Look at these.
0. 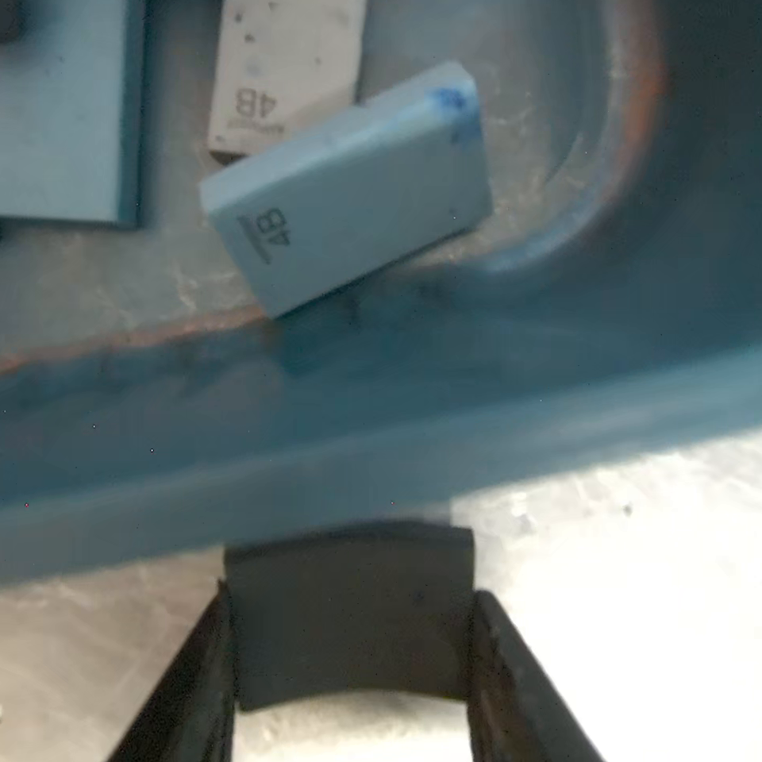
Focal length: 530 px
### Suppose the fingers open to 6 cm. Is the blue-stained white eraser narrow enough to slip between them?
yes

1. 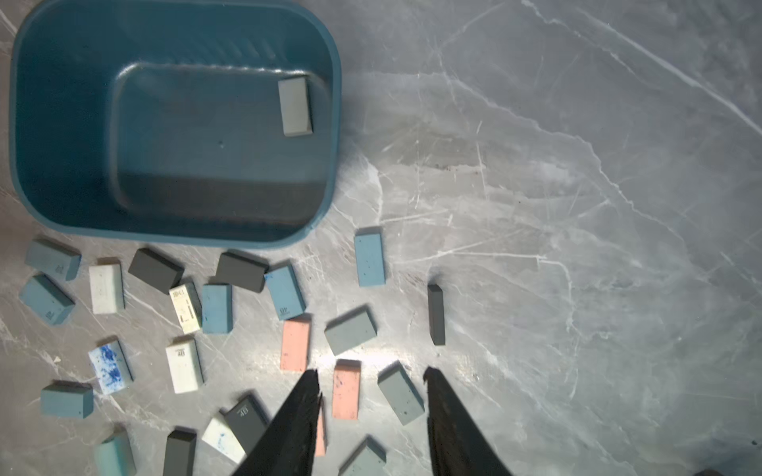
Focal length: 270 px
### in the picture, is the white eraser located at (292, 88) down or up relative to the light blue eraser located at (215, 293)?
up

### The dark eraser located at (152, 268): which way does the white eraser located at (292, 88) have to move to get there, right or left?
left

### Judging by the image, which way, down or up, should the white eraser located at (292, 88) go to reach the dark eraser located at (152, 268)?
down

